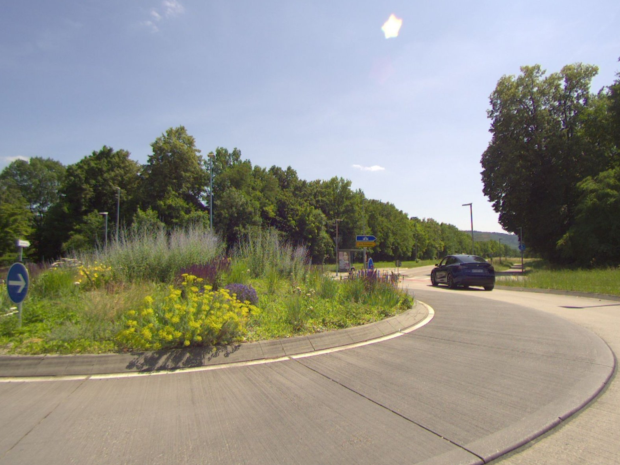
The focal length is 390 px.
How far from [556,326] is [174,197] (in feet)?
152

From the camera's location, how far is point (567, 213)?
41.6 metres

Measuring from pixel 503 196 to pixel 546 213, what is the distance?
182 inches

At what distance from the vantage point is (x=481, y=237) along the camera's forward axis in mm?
26497

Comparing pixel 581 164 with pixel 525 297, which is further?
pixel 581 164

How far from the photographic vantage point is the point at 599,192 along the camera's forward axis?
34769 mm

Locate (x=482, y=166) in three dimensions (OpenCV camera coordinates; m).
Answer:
(20.72, -7.61, 47.50)

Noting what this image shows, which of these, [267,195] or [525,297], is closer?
[525,297]

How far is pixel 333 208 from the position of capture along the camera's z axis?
238ft

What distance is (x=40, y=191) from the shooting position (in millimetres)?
58231

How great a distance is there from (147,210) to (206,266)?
39.9 meters

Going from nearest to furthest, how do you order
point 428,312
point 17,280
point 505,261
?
1. point 17,280
2. point 428,312
3. point 505,261

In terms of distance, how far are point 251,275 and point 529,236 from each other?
4392 centimetres

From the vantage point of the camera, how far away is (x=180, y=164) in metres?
49.8

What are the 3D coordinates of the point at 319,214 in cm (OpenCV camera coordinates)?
(134, -253, 5813)

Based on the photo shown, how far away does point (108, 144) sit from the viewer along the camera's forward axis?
56.0 m

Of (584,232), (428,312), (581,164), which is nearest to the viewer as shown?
(428,312)

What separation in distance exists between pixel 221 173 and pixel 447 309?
145ft

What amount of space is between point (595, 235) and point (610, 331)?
33880mm

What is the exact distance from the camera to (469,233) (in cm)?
2647

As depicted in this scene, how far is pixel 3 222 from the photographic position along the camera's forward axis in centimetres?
4761

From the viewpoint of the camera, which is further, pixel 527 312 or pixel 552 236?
pixel 552 236

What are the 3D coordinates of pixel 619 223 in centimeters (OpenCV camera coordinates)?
(2529, -70, 3259)
